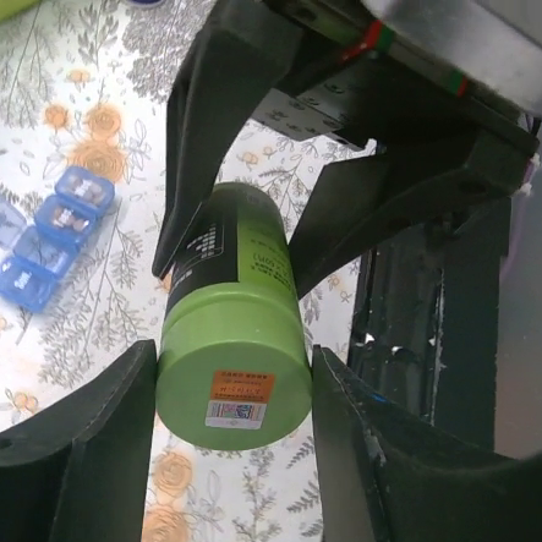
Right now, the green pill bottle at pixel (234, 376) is 10 millimeters from the gripper tips.
